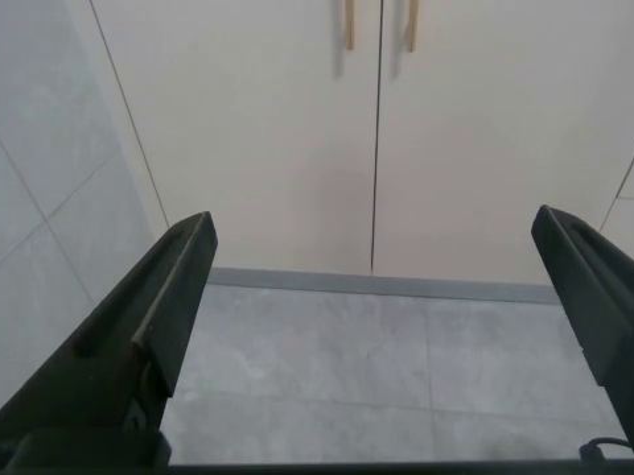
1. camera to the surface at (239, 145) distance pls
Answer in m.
0.702 m.
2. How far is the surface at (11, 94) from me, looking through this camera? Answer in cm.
52.4 cm.
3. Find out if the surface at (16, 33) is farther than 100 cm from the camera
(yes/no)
No.
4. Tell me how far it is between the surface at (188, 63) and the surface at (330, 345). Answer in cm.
56.6 cm.
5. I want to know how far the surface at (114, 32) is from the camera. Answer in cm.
61.2 cm.
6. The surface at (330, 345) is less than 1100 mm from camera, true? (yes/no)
Yes.
